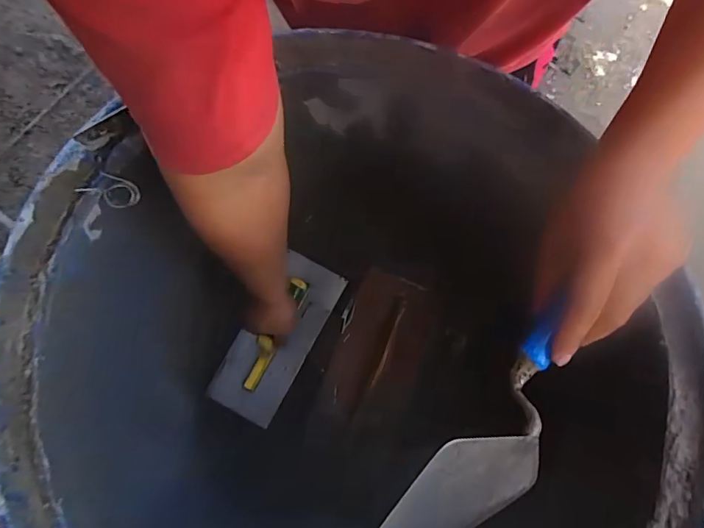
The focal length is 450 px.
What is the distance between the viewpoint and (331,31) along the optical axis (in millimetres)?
395

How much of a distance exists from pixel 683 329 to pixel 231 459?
2.250 ft

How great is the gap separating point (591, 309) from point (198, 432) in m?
0.66

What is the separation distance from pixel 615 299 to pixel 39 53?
1.74 meters

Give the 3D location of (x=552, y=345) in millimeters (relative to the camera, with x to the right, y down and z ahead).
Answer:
(148, 61, 318)

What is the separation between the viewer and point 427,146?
0.65m

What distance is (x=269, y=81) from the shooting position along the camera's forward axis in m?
0.31

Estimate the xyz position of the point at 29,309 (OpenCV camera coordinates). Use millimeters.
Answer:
(-264, 38, 393)

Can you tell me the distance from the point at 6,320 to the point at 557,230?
436 mm

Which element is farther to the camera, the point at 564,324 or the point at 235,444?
the point at 235,444

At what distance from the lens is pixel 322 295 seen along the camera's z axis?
76.5cm

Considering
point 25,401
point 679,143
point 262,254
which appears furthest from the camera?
point 262,254

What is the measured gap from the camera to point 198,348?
2.519ft

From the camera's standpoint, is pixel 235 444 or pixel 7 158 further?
pixel 7 158

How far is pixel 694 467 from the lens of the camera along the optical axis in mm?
318

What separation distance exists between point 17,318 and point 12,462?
0.362 ft

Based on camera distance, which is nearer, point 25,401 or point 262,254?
point 25,401

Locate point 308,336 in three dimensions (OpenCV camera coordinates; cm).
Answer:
(-7.0, 12.2, 75.9)

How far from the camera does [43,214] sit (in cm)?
39.5

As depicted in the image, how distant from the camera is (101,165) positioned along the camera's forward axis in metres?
0.41

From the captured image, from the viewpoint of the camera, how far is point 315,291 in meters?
0.77

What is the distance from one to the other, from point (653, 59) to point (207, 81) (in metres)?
0.31

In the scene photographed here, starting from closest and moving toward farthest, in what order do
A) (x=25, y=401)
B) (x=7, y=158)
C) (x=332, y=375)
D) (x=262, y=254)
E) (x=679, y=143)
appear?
(x=679, y=143), (x=25, y=401), (x=262, y=254), (x=332, y=375), (x=7, y=158)
